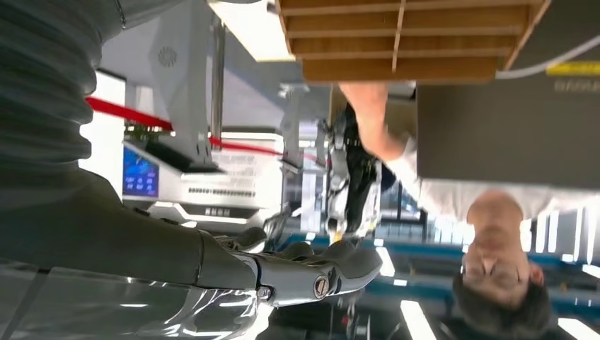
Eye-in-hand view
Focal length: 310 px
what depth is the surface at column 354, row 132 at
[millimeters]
2190 mm

